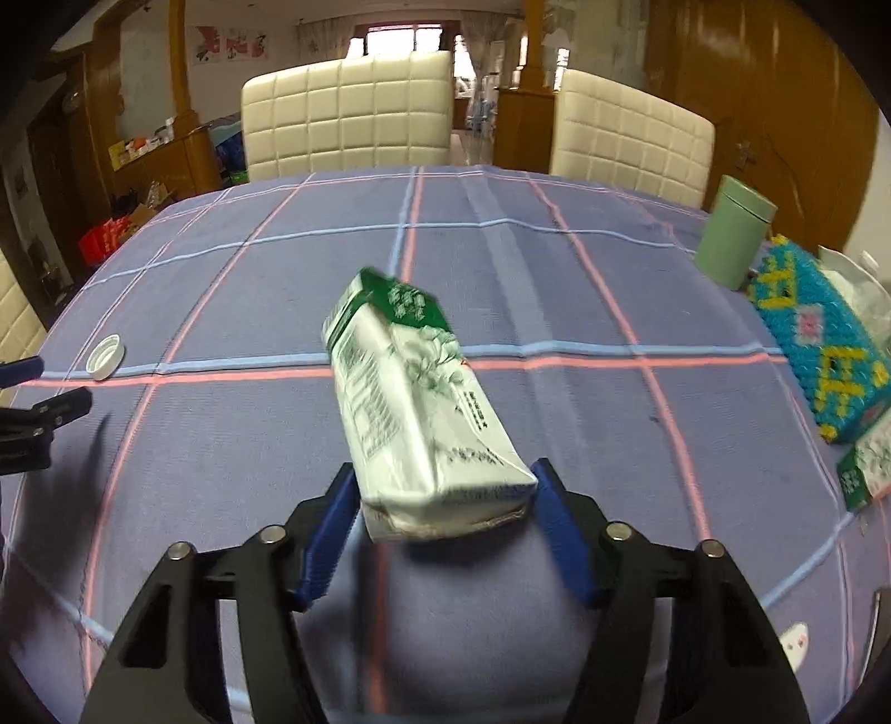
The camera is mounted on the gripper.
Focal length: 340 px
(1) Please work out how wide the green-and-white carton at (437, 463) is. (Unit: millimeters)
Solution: ~49 mm
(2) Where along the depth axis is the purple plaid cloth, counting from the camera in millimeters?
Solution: ~182 mm
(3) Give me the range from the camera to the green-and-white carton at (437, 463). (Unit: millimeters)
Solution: ~91 mm
